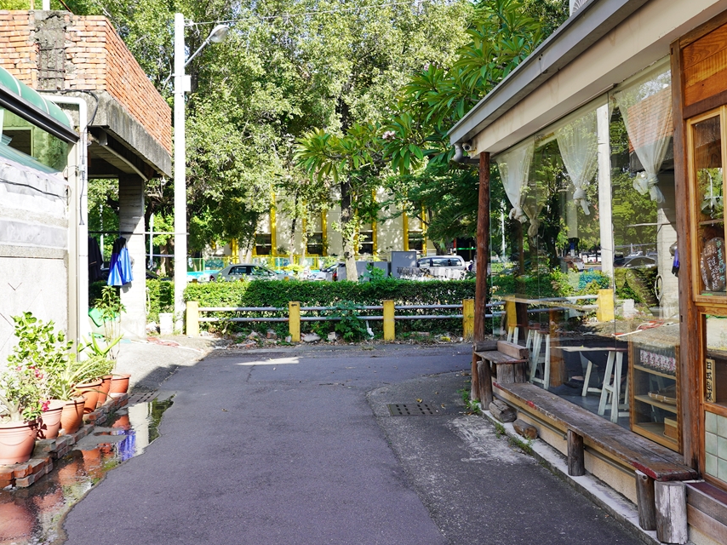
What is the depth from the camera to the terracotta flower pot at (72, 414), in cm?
711.3
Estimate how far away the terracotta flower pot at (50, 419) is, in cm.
671.7
